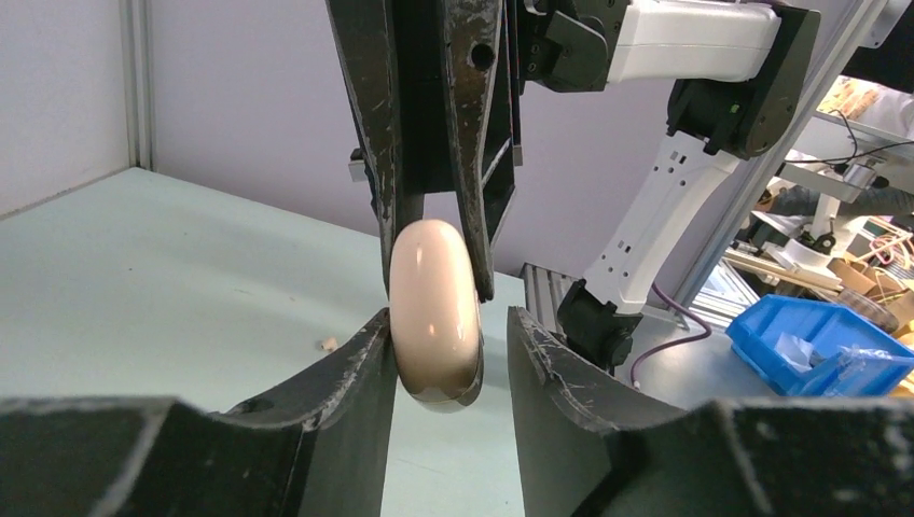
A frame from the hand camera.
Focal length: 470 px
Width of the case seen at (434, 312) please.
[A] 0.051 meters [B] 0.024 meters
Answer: [B] 0.024 meters
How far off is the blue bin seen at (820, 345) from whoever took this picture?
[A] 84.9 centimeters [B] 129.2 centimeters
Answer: [A] 84.9 centimeters
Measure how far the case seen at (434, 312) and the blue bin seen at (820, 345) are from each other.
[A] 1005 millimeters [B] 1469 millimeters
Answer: [A] 1005 millimeters
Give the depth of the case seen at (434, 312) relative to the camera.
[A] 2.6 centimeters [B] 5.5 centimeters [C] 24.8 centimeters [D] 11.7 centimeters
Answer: [D] 11.7 centimeters
